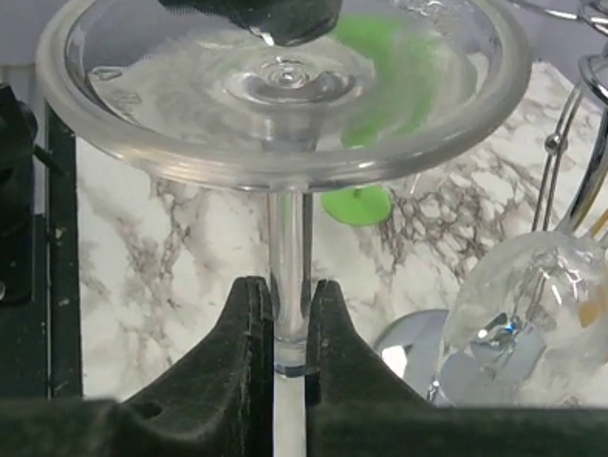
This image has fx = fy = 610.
The spot at 395,301 — depth (inches)? Digits only.
21.9

Between the spot at 254,386 and the spot at 158,183, how far is it (inches)? Digits only.
22.5

14 in — is the spot at 140,271 closer than that to the camera?
no

Tell which is farther away: the spot at 269,8 or the spot at 313,310.
spot at 313,310

Tell me the distance from the viewpoint to the spot at 450,301. Give it in inches. Digits only.
22.2

